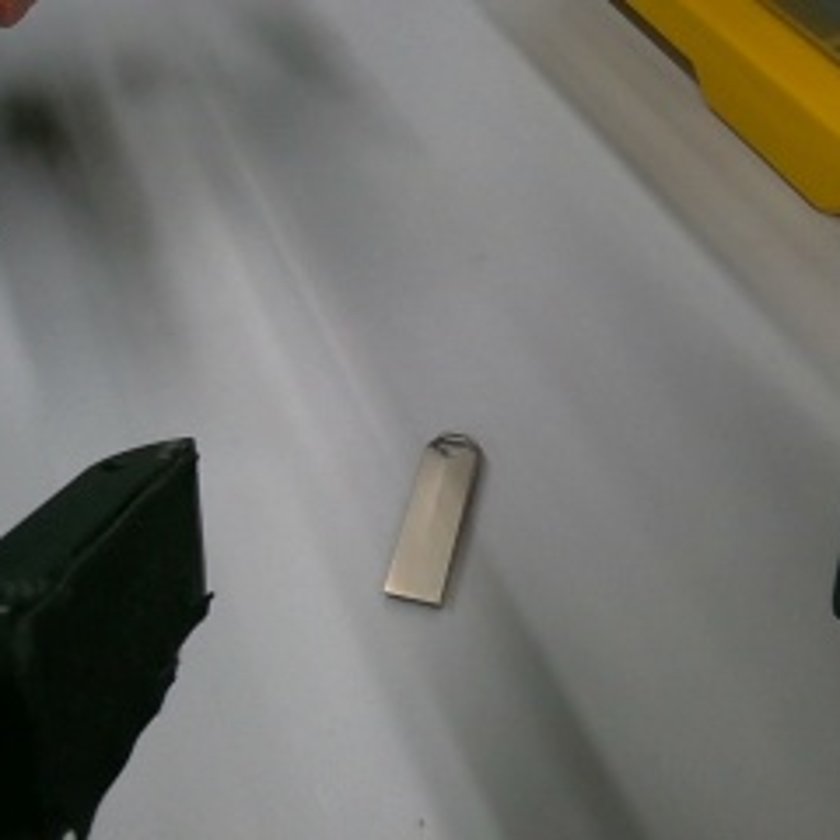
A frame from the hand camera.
- the metal tag width estimate: 1.3 centimeters
- the metal tag span: 3.9 centimeters
